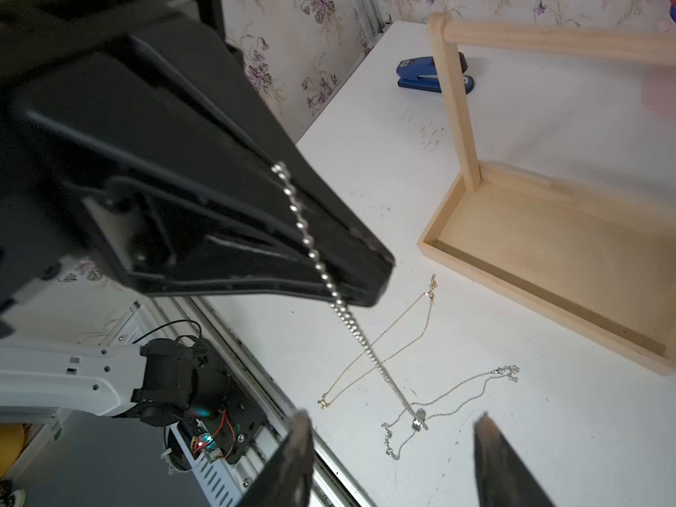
Question: depth from camera for the spot at pixel [384, 403]
Measure in centimetres. Roughly is fine. Leave out the unit.
Answer: 42

Question: From this vantage point, how far off is the spot at pixel [137, 458] in centimetres? Roughly is fine. Leave out the unit.
Answer: 57

Question: What is the true 3D distance from the spot at pixel [549, 370] to the spot at pixel [146, 367] in centimetres? Roughly is fine. Leave out the unit.
Answer: 48

Question: Depth estimate for the spot at pixel [632, 353], please. Measure in centimetres. Roughly is fine. Leave out the unit.
Answer: 30

Question: How far away does the spot at pixel [393, 452] sit from the point where this was shot in centimetres? Roughly is fine. Leave out the unit.
Answer: 39

Question: Depth estimate for the spot at pixel [549, 370], please. Measure in centimetres. Roughly is fine. Leave out the unit.
Answer: 35

Question: Depth estimate for the spot at pixel [72, 498], please. Measure in centimetres. Roughly is fine. Leave out the unit.
Answer: 59

